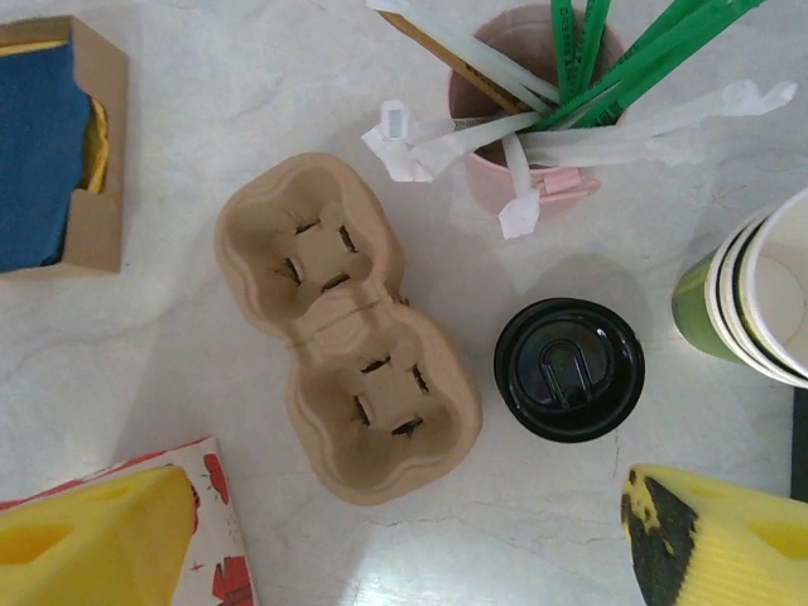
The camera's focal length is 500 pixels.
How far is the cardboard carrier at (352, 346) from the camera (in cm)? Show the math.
Physical span ≈ 21.4 cm
Opposite edges: (265, 172), (422, 486)
Span in the image = √((422 - 265)² + (486 - 172)²) = 351 px
Depth = focal length × physical span / span in the image = 500 × 21.4 / 351 = 30.5 cm
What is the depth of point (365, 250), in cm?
32.6
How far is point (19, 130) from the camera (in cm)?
42.9
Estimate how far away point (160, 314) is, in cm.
42.5
